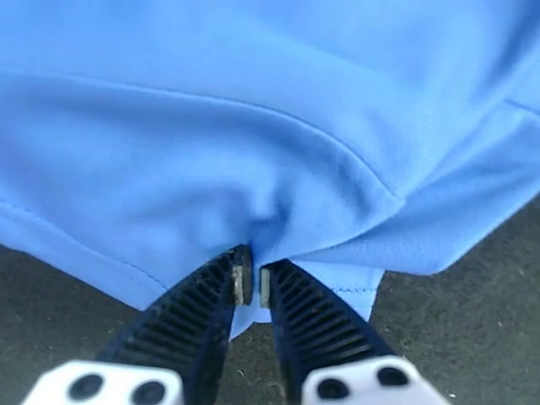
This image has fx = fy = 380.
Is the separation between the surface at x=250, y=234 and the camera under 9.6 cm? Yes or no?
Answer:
no
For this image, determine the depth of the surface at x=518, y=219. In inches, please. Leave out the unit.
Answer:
4.6
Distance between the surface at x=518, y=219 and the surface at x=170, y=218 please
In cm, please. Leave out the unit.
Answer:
10.9
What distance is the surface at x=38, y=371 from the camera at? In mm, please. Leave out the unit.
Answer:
182
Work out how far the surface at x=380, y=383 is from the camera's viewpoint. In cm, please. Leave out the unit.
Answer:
7.5
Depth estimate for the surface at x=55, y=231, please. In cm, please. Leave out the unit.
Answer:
13.6
